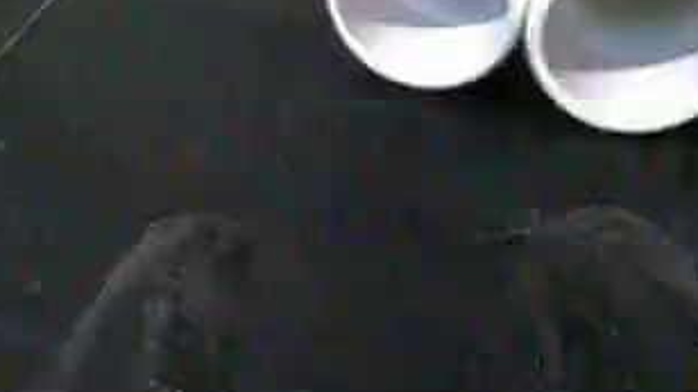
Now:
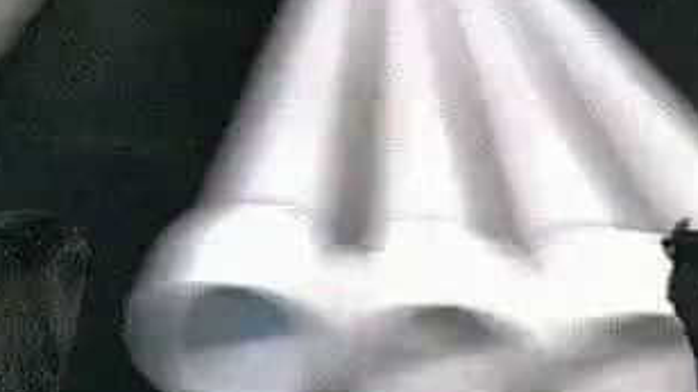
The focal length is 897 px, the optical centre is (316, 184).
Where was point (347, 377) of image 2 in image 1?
[527, 42]
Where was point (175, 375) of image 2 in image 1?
[342, 31]
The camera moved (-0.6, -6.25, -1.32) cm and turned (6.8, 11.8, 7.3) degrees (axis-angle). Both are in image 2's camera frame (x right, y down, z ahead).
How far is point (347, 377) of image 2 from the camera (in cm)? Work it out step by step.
Match in image 1: (527, 42)
Lens distortion: small
Without the rotation = (527, 42) rotated by (-6.8, -11.8, -7.3) degrees = (325, 139)
Shift in y = 139 − 377 = -238 px
Pixels from centre = 139 − 184 = -45 px
Depth = (focal length × move down − pixels from centre × move ahead) ÷ shift = (897 × (-6.25) − (-45) × (-1.32)) ÷ (-238) = (-5606.25 − 59.4) ÷ (-238) = -5665.65 ÷ (-238) = 23.8 cm
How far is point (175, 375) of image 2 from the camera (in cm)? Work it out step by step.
Match in image 1: (342, 31)
Lens distortion: small
Without the rotation = (342, 31) rotated by (-6.8, -11.8, -7.3) degrees = (144, 147)
Shift in y = 147 − 375 = -228 px
Pixels from centre = 147 − 184 = -37 px
Depth = (focal length × move down − pixels from centre × move ahead) ÷ shift = (897 × (-6.25) − (-37) × (-1.32)) ÷ (-228) = (-5606.25 − 48.84) ÷ (-228) = -5655.09 ÷ (-228) = 24.8 cm
